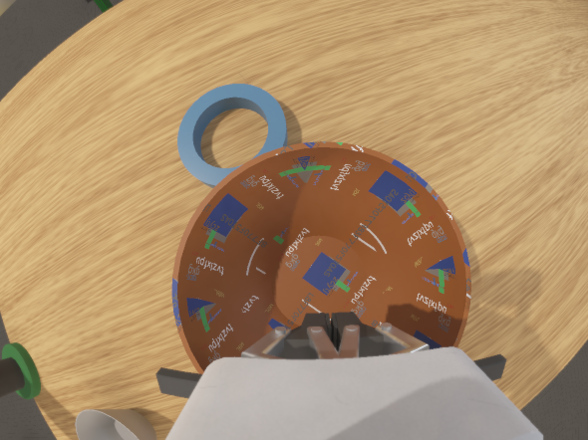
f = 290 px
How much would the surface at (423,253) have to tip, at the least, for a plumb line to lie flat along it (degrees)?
28 deg
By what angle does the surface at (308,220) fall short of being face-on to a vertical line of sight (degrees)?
46 deg
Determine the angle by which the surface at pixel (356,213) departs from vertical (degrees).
39 deg
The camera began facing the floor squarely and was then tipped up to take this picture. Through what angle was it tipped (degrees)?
7 deg
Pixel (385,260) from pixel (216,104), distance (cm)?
22.4 cm
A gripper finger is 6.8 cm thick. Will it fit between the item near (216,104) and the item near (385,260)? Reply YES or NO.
NO
